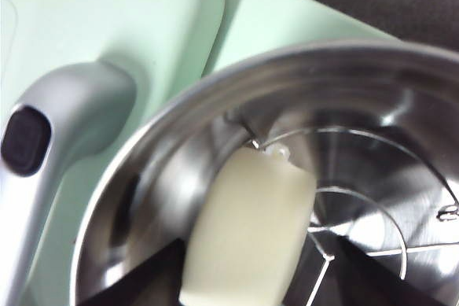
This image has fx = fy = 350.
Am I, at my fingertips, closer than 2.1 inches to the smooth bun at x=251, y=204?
yes
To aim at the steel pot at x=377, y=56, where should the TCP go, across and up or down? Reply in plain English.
The end effector points straight at the steel pot at x=377, y=56 after shifting 1.1 inches right and 2.6 inches up.
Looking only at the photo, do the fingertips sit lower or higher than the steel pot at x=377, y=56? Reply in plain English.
In the photo, the fingertips appear lower than the steel pot at x=377, y=56.
